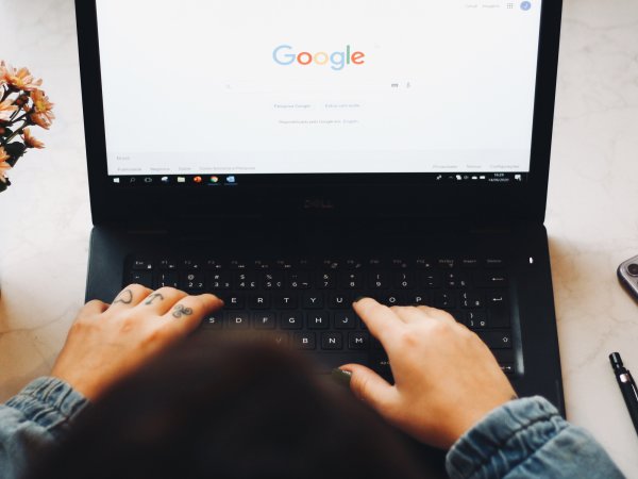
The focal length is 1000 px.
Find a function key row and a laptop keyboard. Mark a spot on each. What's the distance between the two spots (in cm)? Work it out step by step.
Function key row: pixel (309, 263), depth ≈ 73.2 cm
Laptop keyboard: pixel (331, 297), depth ≈ 71.7 cm
Gap in the image plane ≈ 2.9 cm
Depth gap = 73.2 - 71.7 = 1.5 cm
Distance = √(gap in the image plane² + depth gap²) = √(2.9² + 1.5²) = 3.3 cm
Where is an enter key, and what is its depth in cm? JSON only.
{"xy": [498, 309], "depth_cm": 71.1}
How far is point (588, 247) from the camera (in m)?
0.769
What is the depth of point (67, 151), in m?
0.824
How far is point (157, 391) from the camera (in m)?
0.474
